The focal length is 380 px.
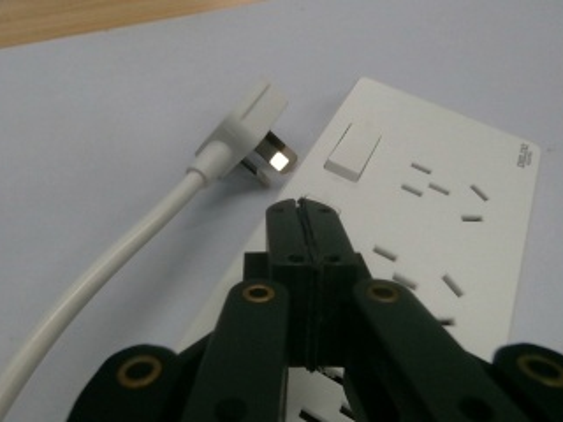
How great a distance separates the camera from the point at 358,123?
0.537ft

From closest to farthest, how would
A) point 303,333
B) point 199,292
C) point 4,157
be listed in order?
point 303,333
point 199,292
point 4,157

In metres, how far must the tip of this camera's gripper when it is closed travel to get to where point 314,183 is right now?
0.036

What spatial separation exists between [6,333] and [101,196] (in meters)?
0.062

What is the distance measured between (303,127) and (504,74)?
138mm

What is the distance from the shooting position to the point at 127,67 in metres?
0.207

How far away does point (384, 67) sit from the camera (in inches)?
9.07

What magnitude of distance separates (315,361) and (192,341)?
3.0 cm

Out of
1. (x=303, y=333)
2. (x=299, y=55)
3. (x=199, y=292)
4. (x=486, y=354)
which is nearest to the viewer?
(x=303, y=333)

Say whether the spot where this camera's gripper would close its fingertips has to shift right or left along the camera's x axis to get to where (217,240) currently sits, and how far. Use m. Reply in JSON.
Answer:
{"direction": "left", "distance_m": 0.029}

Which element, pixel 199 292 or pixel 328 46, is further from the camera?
pixel 328 46

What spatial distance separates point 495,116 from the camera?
0.709ft

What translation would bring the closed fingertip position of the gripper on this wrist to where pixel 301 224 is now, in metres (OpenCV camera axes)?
(0.002, -0.004, -0.019)

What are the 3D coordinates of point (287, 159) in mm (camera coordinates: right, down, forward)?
(2, -22, 165)

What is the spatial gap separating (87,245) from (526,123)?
0.753ft

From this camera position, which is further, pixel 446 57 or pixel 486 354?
pixel 446 57

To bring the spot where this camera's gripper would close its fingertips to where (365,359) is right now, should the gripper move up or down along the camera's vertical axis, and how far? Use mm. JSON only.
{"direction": "down", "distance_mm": 19}

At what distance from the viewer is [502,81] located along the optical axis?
0.769 feet

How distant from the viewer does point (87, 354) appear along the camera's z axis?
0.125 m

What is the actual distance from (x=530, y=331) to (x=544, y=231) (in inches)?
2.01

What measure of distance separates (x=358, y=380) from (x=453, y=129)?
0.432 ft

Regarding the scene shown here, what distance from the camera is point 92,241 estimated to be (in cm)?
14.8

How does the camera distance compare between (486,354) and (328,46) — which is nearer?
(486,354)

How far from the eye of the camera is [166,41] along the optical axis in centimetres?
22.4

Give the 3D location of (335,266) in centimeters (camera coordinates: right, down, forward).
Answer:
(1.1, 1.1, 7.7)

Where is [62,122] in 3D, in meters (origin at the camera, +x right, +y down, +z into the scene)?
(-0.108, -0.044, 0.181)

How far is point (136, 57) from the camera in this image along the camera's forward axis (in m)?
0.213
